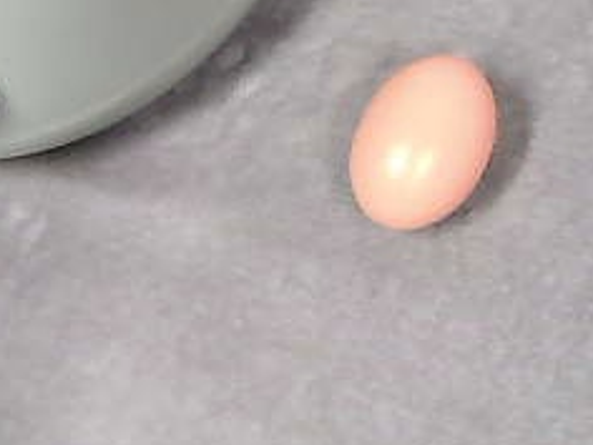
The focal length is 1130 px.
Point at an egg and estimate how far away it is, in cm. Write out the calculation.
Pixel: (428, 126)
Opposite edges: (382, 224), (465, 58)
Size in pixels = sqrt((465 - 382)^2 + (224 - 58)^2) = 186 px
Physical size: about 5.9 cm
Distance from the camera = focal length * physical size / size in pixels = 1130 * 5.9 / 186 = 35.8 cm
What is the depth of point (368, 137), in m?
0.371
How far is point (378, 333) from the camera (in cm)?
37.9
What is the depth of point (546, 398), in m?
0.353
